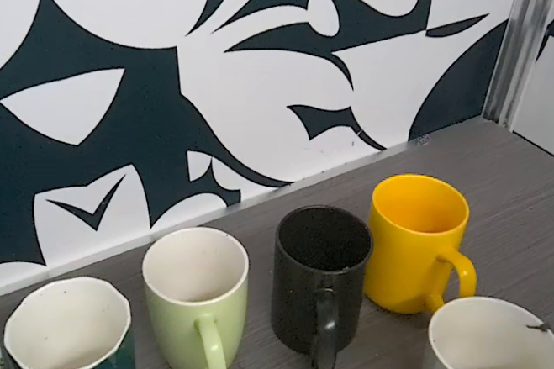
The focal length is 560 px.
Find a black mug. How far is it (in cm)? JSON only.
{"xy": [322, 239], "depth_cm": 50.8}
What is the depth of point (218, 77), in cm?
59.8
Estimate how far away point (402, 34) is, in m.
0.680
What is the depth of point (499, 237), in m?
0.608
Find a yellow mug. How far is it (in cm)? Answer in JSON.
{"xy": [418, 208], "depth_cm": 53.3}
